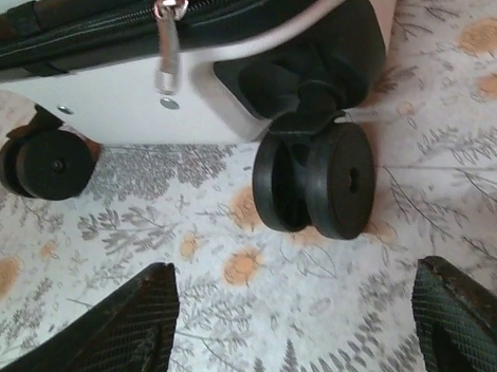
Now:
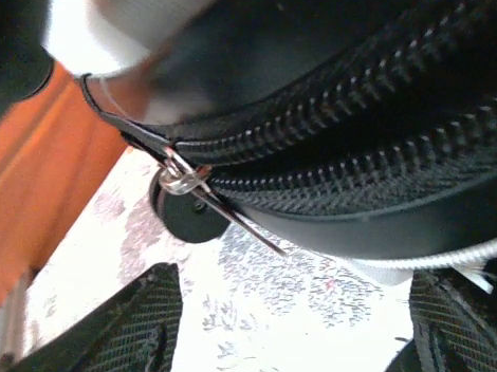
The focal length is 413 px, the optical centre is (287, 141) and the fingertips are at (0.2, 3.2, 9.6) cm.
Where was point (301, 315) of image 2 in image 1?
[176, 189]
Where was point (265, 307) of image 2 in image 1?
[143, 198]
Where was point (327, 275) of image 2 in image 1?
[189, 159]
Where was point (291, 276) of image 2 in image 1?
[160, 171]
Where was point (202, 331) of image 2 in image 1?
[83, 241]
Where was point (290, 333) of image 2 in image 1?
[170, 202]
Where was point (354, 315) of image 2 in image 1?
[215, 171]
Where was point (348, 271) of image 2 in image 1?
[204, 150]
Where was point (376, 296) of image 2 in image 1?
[228, 155]
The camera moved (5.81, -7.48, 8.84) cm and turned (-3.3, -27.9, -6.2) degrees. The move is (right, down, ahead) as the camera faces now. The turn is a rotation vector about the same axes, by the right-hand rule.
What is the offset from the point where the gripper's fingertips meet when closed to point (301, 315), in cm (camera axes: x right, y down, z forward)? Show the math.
Match in image 1: (176, 189)
Lens distortion: small
With the camera's turn undone = (176, 189) rotated by (3.3, 27.9, 6.2) degrees = (378, 163)
Shift in y = 163 − 315 = -152 px
Pixels from centre = 163 − 141 = 22 px
Depth = (focal length × move down − pixels from centre × move ahead) / shift = (413 × (-7.48) − 22 × 8.84) / (-152) = (-3089.24 − 194.48) / (-152) = -3283.72 / (-152) = 21.6 cm
Right of the camera = (x − centre x) × depth / focal length = (301 − 287) × 21.6 / 413 = 0.7 cm
Down from the camera = (y − centre y) × depth / focal length = (315 − 141) × 21.6 / 413 = 9.1 cm
From the fingertips = (right, down, depth) − fingertips = (0.7, 9.1, 21.6) − (0.2, 3.2, 9.6) = (0.5, 5.9, 12.0) cm
Would the fingertips close on that exact spot? no
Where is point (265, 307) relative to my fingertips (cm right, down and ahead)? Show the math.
Match in image 1: (143, 198)
Lens distortion: small
With the camera's turn undone = (143, 198) rotated by (3.3, 27.9, 6.2) degrees = (346, 167)
Shift in y = 167 − 307 = -140 px
Pixels from centre = 167 − 141 = 26 px
Depth = (focal length × move down − pixels from centre × move ahead) / shift = (413 × (-7.48) − 26 × 8.84) / (-140) = (-3089.24 − 229.84) / (-140) = -3319.08 / (-140) = 23.7 cm
Right of the camera = (x − centre x) × depth / focal length = (265 − 287) × 23.7 / 413 = -1.3 cm
Down from the camera = (y − centre y) × depth / focal length = (307 − 141) × 23.7 / 413 = 9.5 cm
From the fingertips = (right, down, depth) − fingertips = (-1.3, 9.5, 23.7) − (0.2, 3.2, 9.6) = (-1.5, 6.3, 14.1) cm
Would the fingertips close on that exact spot? no
